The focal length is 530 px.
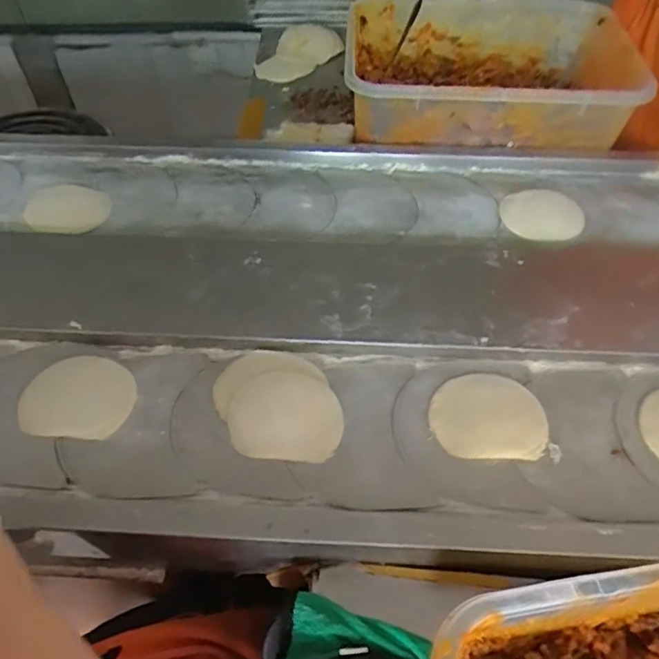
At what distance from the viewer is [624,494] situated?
1.447ft

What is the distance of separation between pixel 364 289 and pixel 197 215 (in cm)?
23.5

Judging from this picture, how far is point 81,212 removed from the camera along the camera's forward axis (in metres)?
0.65

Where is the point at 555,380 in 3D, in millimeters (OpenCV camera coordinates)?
(212, 48, 502)

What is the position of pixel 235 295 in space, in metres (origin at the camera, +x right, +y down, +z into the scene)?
(-0.100, -0.036, 0.565)

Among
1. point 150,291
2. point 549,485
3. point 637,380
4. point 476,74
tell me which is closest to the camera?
point 549,485

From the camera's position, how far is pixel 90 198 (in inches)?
25.87

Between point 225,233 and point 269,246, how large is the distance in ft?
0.20

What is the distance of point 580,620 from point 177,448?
33.2cm

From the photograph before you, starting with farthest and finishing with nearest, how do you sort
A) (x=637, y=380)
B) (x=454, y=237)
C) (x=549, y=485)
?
(x=454, y=237) → (x=637, y=380) → (x=549, y=485)

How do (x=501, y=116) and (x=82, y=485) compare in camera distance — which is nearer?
(x=82, y=485)

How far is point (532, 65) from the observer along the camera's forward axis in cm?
85.0

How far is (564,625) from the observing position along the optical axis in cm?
36.6

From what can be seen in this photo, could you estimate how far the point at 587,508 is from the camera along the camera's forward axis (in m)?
0.43

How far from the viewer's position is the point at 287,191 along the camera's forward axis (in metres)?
0.65

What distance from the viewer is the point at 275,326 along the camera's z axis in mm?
556

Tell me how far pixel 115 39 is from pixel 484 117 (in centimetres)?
167.4

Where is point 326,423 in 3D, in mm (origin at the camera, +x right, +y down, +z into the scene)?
(-3, 82, 471)

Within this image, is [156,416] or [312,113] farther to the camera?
[312,113]

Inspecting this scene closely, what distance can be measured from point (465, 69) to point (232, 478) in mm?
744

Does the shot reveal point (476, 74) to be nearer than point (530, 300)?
No

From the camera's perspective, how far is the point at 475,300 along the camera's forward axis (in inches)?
21.45

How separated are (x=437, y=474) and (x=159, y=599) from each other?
0.31m
